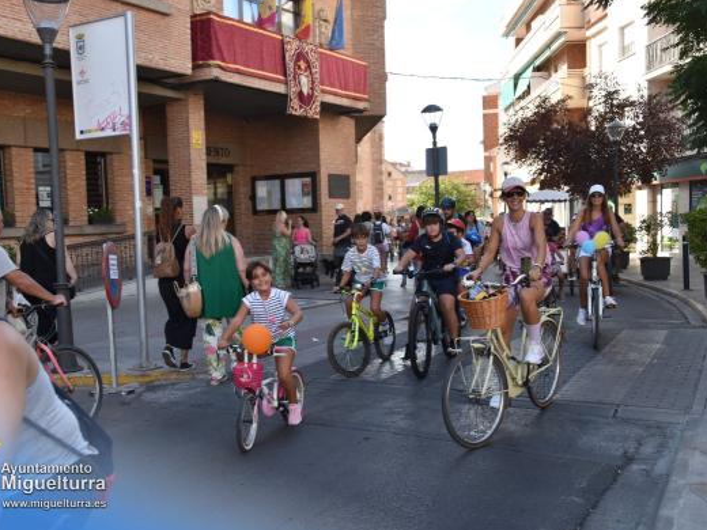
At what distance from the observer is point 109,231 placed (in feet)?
59.6

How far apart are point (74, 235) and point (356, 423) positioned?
43.0ft

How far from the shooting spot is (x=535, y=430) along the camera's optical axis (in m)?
5.69

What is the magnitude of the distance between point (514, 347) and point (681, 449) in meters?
1.53

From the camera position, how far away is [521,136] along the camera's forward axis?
23520 mm

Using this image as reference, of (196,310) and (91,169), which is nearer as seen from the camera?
(196,310)

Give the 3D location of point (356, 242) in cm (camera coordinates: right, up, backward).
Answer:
(4, 24, -812)

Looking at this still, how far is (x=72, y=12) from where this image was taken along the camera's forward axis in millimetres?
13921

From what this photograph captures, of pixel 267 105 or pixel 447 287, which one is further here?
pixel 267 105

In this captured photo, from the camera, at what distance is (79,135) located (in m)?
8.95

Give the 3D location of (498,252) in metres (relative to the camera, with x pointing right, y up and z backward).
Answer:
(1.26, 0.11, -6.59)

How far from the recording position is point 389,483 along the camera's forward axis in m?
4.61

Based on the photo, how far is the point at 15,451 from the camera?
74.6 inches

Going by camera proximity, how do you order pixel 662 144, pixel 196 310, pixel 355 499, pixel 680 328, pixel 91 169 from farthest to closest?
1. pixel 662 144
2. pixel 91 169
3. pixel 680 328
4. pixel 196 310
5. pixel 355 499

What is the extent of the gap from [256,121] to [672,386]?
58.7ft

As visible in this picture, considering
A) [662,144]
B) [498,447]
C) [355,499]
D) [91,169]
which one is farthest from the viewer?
[662,144]

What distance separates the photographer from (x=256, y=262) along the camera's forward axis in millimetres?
5925

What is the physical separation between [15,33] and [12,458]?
12.8 m

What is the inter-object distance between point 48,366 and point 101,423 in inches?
27.3

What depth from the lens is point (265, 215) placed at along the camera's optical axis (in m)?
23.2

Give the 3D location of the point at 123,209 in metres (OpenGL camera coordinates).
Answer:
(-5.83, 1.39, -18.89)

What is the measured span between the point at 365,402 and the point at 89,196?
1387 centimetres

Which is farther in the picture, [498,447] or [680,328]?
[680,328]
